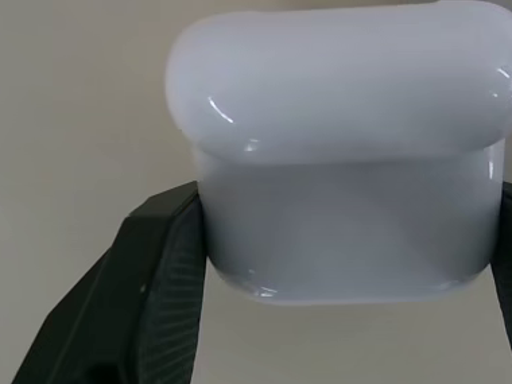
| the white case located at (352, 163) physical width | 47 millimetres |
| viewer distance to the white case located at (352, 163) | 78 millimetres |
